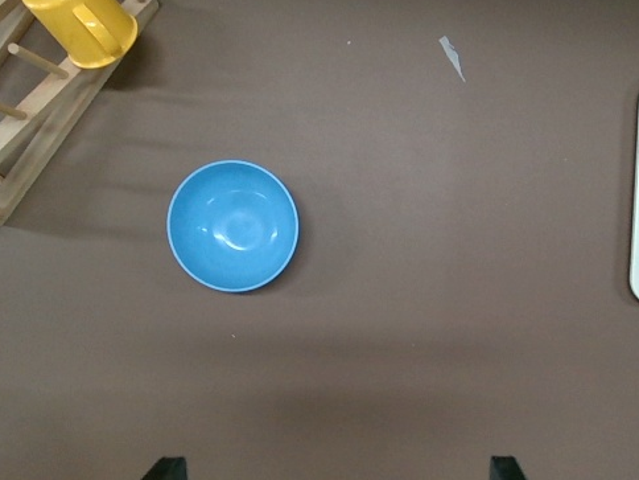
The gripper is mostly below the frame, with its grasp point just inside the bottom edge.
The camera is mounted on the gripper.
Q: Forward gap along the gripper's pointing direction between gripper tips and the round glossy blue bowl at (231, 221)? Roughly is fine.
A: 41 centimetres
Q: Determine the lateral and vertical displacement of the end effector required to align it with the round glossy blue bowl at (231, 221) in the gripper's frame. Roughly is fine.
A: Left 15 centimetres and up 8 centimetres
